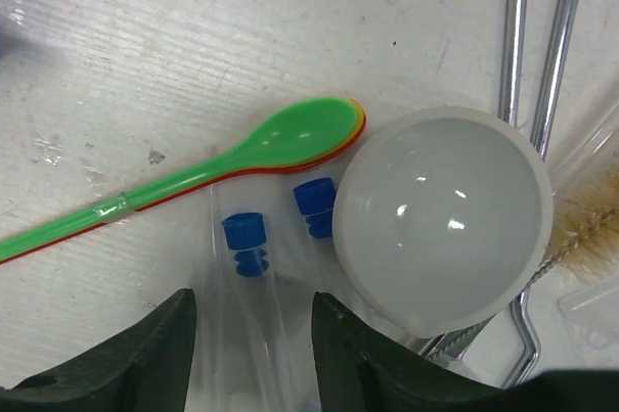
> How much left-right adjustment before the fingers are lined up with the blue cap near x=245, y=224 in millimetres? No need to be exact. Use a full sentence.
Relative to the jaws, the side-to-side position of the blue cap near x=245, y=224 is 2 mm left.
> The gripper tips — how far from the white dish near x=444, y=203 in millimetres? No need to be exact. Use a full sentence.
The white dish lies roughly 67 mm from the fingertips.
> how far ahead along the gripper direction is the blue cap near x=245, y=224
(Unit: millimetres) No need to be exact. Use a full sentence.
The axial distance from the jaws to the blue cap near x=245, y=224 is 13 mm.
